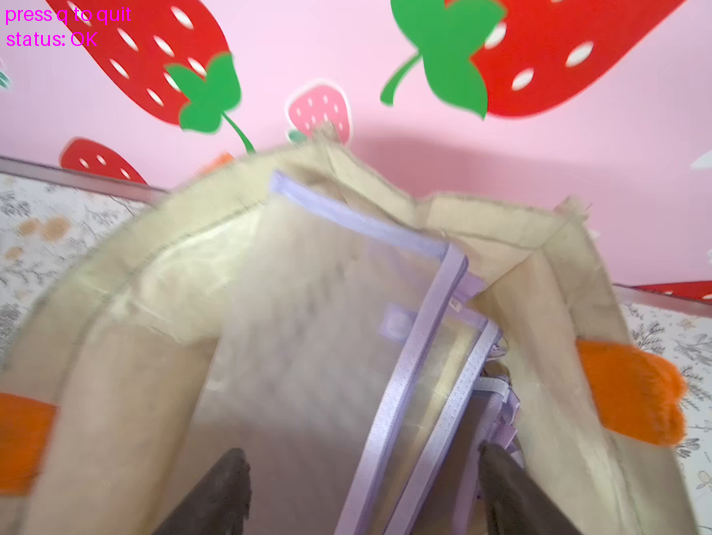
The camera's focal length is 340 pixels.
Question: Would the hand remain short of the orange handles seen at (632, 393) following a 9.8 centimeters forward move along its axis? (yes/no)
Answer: No

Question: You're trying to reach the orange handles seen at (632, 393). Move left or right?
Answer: Right

